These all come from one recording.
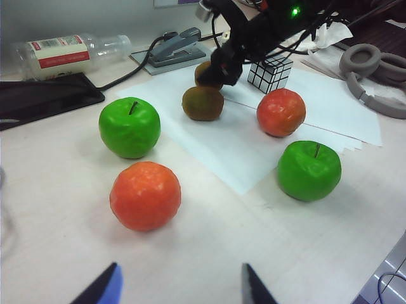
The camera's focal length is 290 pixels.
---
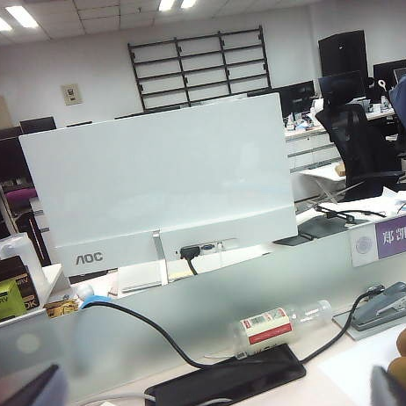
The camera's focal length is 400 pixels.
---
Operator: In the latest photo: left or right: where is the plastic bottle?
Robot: Right.
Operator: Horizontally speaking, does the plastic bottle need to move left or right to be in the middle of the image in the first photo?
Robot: Right.
